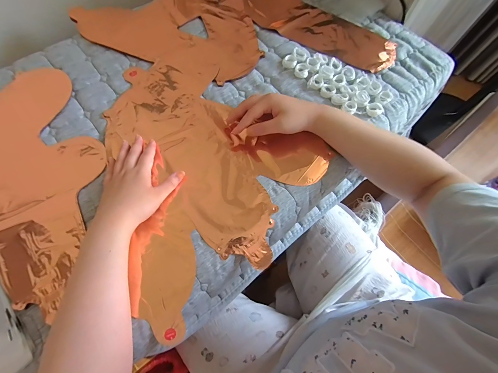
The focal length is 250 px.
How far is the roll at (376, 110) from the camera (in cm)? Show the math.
Edges: (366, 109), (383, 109)
Physical size ≈ 3.4 cm
Size in the image = 383 − 366 = 17 px
Distance = focal length × physical size ÷ size in the image = 250 × 3.4 ÷ 17 = 50.0 cm
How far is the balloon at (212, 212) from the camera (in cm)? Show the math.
Edges: (229, 109), (131, 308)
Physical size ≈ 37.6 cm
Size in the image = √((229 − 131)² + (308 − 109)²) = 222 px
Distance = focal length × physical size ÷ size in the image = 250 × 37.6 ÷ 222 = 42.3 cm
